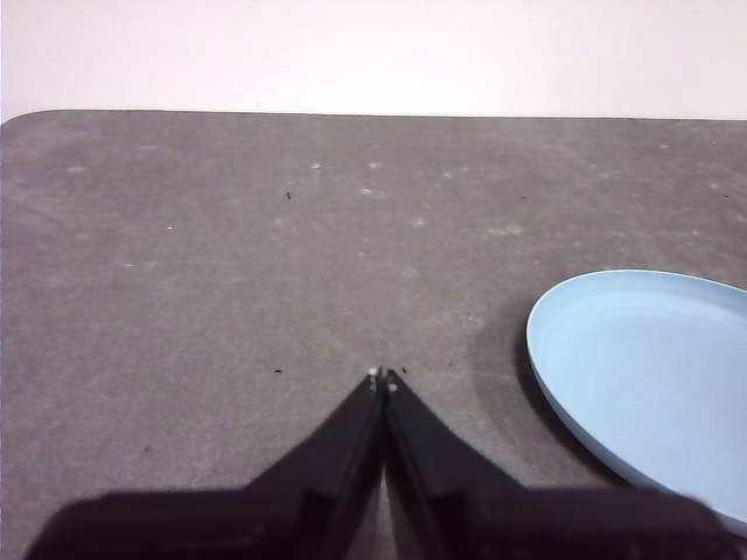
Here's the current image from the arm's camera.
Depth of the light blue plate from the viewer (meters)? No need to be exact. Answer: 0.31
